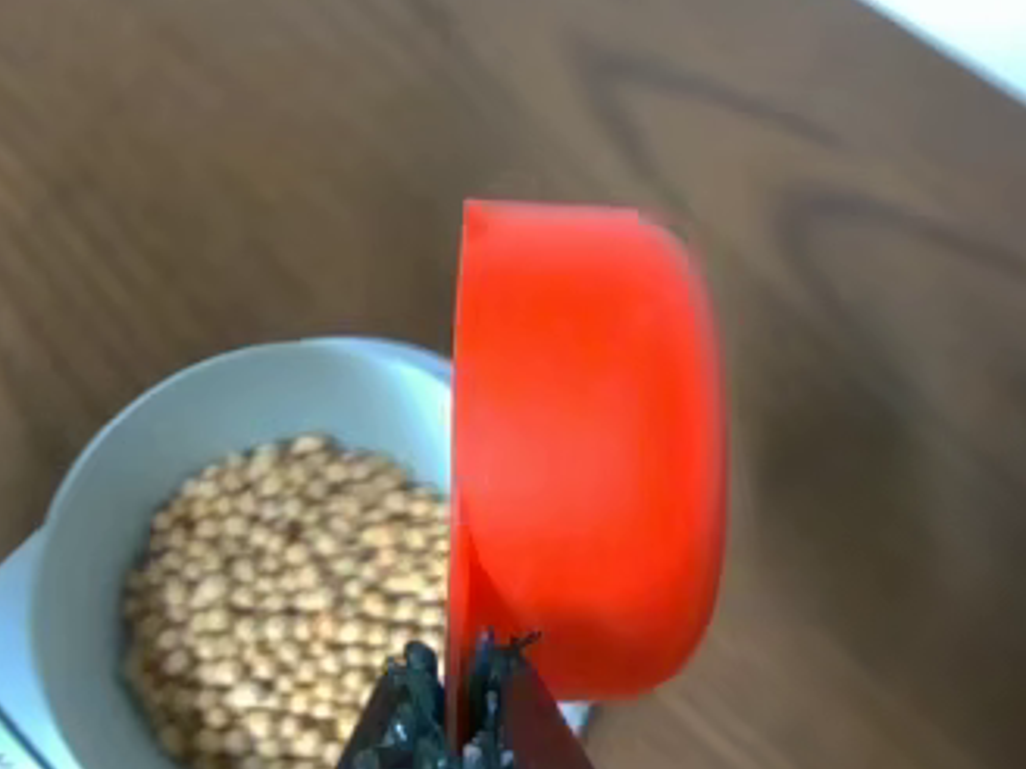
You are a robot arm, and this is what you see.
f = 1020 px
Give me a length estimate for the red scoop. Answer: 5.7 centimetres
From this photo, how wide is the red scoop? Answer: 3.0 centimetres
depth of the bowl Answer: 25.9 centimetres
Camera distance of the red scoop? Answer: 10.8 centimetres
